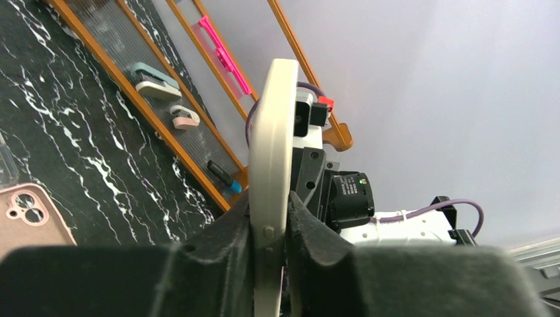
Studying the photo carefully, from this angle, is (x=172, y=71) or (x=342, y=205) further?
(x=172, y=71)

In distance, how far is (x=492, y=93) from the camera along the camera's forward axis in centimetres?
63.7

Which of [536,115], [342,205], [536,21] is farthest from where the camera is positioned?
[536,115]

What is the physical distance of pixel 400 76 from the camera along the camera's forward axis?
67.4 cm

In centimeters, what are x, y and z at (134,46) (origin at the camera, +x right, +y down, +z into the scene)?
(-27.2, -22.3, 54.9)

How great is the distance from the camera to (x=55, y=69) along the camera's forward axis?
0.391m

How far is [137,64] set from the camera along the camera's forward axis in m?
0.494

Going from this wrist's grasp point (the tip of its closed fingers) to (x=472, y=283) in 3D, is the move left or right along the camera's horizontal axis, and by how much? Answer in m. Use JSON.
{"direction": "right", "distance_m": 0.024}

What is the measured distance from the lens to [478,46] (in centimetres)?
61.7

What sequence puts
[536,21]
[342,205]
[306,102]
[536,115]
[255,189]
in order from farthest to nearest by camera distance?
[536,115] > [536,21] > [342,205] > [306,102] > [255,189]

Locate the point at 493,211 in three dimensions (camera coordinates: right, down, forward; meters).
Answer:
(0.551, 0.125, 0.711)

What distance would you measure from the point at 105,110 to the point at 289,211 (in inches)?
17.34

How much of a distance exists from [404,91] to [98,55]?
0.634 m

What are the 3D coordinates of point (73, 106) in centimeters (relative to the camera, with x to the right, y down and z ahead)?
(-28.0, -7.6, 39.2)

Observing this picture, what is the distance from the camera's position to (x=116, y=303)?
1.17 inches

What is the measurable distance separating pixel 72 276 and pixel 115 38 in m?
0.593

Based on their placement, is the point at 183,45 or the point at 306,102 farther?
the point at 183,45

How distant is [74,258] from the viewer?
3.3cm

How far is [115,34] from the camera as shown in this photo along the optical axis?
1.682 ft

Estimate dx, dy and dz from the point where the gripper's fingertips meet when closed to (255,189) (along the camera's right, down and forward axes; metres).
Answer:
(-0.004, -0.008, -0.054)

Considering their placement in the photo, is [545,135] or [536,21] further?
[545,135]

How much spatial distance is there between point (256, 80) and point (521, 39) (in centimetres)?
59.4

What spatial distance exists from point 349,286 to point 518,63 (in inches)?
31.73

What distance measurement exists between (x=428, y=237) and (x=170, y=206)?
0.407 m

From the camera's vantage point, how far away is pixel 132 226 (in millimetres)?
400

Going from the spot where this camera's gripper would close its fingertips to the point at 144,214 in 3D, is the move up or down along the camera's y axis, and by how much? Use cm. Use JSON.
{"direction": "down", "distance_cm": 6.3}

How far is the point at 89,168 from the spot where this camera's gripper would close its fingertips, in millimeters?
333
